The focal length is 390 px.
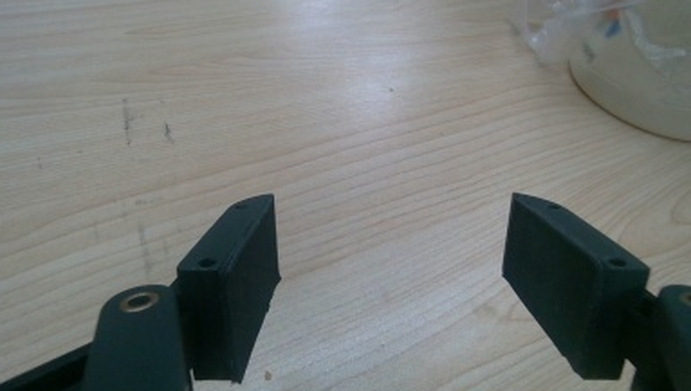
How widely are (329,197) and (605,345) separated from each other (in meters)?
0.151

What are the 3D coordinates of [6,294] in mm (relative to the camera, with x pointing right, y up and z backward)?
(-140, -41, -163)

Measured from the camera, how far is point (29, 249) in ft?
0.576

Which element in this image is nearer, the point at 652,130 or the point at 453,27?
the point at 652,130

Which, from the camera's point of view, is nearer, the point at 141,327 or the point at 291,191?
the point at 141,327

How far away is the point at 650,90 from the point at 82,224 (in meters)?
0.336

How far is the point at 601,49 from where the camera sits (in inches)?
10.41

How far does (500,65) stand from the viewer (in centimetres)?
30.6

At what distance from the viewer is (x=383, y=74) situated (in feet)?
0.927

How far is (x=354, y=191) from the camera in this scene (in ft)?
0.695

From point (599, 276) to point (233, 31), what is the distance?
0.991 feet

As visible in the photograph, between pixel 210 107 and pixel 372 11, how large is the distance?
181 millimetres

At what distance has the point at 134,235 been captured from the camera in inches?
7.26

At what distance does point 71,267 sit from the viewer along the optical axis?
172 millimetres

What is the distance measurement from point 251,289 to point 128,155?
16.9cm

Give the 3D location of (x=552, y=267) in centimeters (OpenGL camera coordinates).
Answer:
(4.4, -1.5, -8.3)

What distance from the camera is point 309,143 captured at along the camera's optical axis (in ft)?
0.760

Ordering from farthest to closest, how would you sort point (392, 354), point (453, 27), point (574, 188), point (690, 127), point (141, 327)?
point (453, 27)
point (690, 127)
point (574, 188)
point (392, 354)
point (141, 327)

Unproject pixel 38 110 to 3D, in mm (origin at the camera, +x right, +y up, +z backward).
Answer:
(-178, 49, -230)

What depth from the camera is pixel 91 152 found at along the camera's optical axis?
214 mm

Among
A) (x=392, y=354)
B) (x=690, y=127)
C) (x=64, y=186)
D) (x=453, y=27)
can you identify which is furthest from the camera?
(x=453, y=27)

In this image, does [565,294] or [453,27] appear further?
[453,27]

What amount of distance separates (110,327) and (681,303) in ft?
0.293
